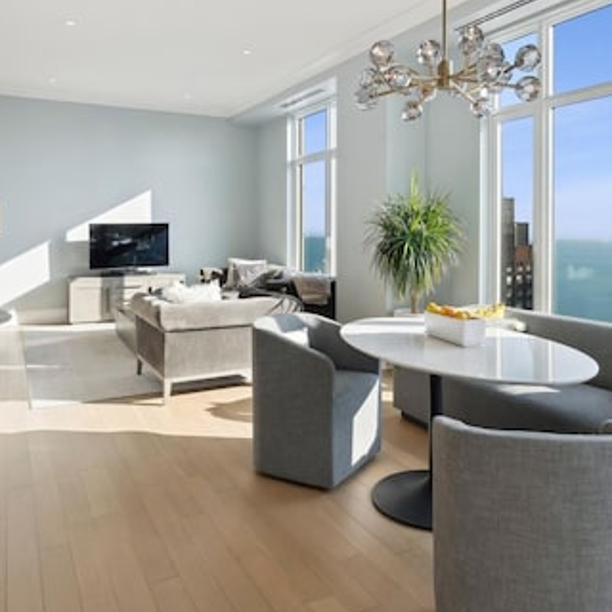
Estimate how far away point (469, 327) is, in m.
2.71
